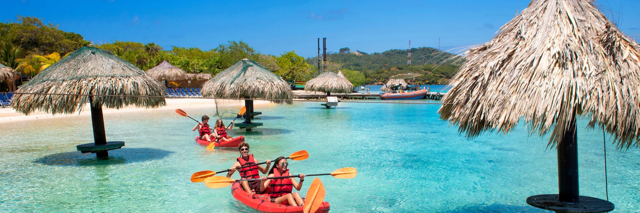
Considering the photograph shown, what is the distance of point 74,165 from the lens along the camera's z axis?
8.53 metres

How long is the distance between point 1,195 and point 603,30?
8.23 metres

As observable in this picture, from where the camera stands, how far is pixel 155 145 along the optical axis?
11.1 meters

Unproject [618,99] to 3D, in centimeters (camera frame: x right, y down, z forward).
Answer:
(264, -6, 385)

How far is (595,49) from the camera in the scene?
13.6ft

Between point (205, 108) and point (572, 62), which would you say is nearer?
point (572, 62)

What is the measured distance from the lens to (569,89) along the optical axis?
3.99 metres

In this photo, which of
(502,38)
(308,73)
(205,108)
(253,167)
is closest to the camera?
(502,38)

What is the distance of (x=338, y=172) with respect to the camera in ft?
18.0

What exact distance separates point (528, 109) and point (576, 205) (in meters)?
1.28

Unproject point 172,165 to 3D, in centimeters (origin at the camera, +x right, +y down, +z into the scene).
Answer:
(-301, 120, 867)

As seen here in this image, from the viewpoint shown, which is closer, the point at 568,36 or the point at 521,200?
the point at 568,36

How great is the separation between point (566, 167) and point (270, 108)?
21.8 m

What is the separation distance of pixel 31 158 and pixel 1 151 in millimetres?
1441

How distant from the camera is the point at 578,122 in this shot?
17788 mm

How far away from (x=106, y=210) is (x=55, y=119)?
505 inches

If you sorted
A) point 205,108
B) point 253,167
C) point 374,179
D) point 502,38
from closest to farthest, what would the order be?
point 502,38 < point 253,167 < point 374,179 < point 205,108

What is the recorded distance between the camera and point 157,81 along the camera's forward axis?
365 inches

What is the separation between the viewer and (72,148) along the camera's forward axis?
1038 cm

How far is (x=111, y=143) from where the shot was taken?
28.0ft

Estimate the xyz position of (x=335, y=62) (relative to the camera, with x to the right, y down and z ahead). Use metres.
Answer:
(2.12, -6.02, 58.84)

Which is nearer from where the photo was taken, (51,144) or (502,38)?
(502,38)

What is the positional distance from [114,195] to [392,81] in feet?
125
